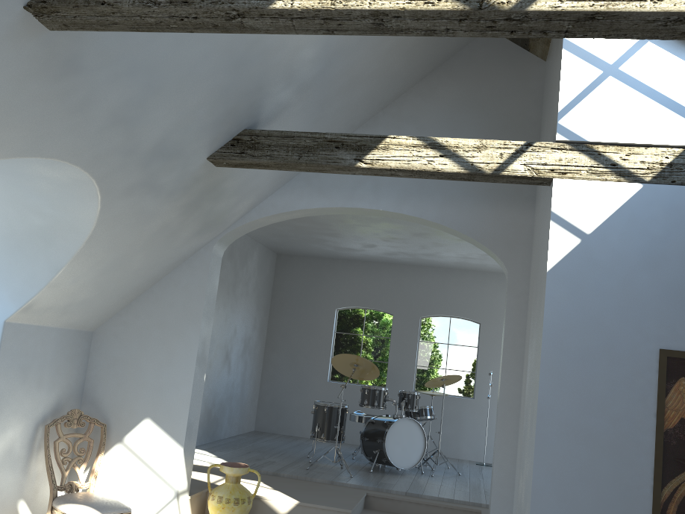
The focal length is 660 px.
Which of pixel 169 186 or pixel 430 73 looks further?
pixel 430 73

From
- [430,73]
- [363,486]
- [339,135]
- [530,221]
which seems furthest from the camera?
[363,486]

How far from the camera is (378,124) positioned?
5.81 meters

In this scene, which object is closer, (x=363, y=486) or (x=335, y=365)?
(x=363, y=486)

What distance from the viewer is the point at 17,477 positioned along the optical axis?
5100mm

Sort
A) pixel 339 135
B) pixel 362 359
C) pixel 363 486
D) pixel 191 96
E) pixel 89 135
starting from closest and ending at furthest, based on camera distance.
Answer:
pixel 89 135, pixel 191 96, pixel 339 135, pixel 363 486, pixel 362 359

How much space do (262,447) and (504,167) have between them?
6044 mm

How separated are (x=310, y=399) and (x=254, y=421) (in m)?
0.99

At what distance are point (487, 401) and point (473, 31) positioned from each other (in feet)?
27.7

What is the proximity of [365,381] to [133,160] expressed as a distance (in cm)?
724

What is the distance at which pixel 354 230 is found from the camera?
8.46 m

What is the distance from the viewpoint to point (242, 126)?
4611 millimetres

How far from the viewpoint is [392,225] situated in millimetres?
7879

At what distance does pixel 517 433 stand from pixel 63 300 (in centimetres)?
368

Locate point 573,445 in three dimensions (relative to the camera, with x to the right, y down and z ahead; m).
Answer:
(1.37, 1.12, 3.89)

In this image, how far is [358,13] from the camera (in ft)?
8.17

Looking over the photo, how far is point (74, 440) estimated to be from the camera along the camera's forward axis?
19.1ft

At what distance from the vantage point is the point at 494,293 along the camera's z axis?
10439 millimetres

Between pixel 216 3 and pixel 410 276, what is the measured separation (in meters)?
8.40

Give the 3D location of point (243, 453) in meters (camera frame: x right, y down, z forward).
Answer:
(-1.25, 2.48, 8.32)

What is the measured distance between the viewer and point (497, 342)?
33.8 ft

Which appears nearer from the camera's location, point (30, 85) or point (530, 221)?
point (30, 85)

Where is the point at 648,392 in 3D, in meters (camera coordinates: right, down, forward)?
(1.80, 0.79, 3.86)
